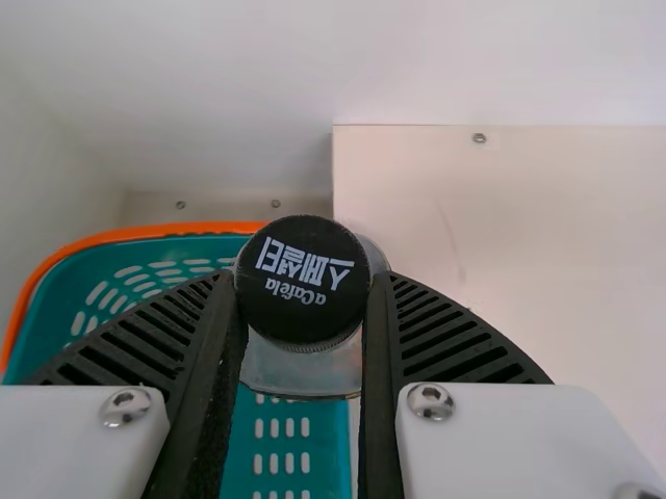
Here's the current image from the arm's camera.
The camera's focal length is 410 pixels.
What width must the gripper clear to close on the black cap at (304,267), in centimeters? 3.8 centimeters.
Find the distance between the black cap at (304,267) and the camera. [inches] 4.6 inches.
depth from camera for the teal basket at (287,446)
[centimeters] 46.7 centimeters.
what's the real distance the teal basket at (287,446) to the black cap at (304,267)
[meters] 0.421 meters.
